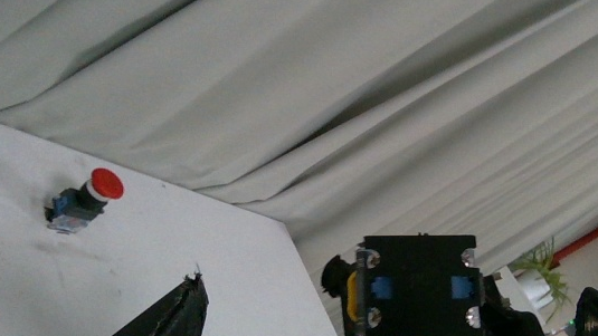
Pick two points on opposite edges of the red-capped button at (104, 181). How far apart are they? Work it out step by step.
Actual size ~ 3.6 cm
Edges: (93, 170), (119, 196)
Apparent size = sqrt((119 - 93)**2 + (196 - 170)**2) = 37 px
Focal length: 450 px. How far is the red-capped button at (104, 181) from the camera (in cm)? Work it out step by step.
Distance = focal length * actual size / apparent size = 450 * 3.6 / 37 = 43.8 cm
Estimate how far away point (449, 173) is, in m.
0.973
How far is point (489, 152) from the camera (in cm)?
94.0
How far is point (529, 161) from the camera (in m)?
1.158
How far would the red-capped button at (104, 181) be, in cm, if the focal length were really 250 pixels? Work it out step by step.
Distance = focal length * actual size / apparent size = 250 * 3.6 / 37 = 24.3 cm
